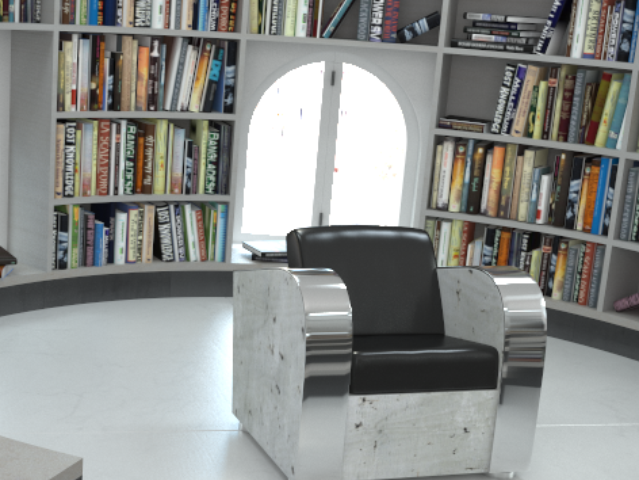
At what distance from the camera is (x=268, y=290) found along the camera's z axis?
12.6 ft

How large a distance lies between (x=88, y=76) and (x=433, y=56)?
5.75ft

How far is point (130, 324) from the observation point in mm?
5315

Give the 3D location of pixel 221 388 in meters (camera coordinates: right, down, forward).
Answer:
(-0.38, 0.57, 4.57)

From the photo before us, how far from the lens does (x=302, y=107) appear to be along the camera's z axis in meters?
31.5

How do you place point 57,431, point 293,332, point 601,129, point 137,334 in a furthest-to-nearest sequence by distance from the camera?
point 601,129, point 137,334, point 57,431, point 293,332

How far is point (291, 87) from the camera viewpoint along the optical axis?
31.3 m

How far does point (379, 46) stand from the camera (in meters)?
5.78

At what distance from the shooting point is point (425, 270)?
421 cm

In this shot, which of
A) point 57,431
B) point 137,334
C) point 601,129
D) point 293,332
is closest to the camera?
point 293,332

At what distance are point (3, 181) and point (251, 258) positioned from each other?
1.30m

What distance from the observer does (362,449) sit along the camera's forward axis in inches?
145

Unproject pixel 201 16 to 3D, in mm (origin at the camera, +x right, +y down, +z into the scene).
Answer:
(-560, -1045, 5679)

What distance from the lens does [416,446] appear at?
3757 mm

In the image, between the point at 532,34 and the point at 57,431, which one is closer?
the point at 57,431

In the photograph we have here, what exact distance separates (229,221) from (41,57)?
1217 mm

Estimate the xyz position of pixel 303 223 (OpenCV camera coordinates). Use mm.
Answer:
(-425, -441, 31994)

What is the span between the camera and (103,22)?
5.49 meters

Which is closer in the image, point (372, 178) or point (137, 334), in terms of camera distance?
point (137, 334)

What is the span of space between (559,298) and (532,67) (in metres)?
1.08

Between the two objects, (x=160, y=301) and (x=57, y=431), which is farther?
(x=160, y=301)

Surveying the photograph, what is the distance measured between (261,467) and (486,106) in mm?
2789

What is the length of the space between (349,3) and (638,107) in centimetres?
141
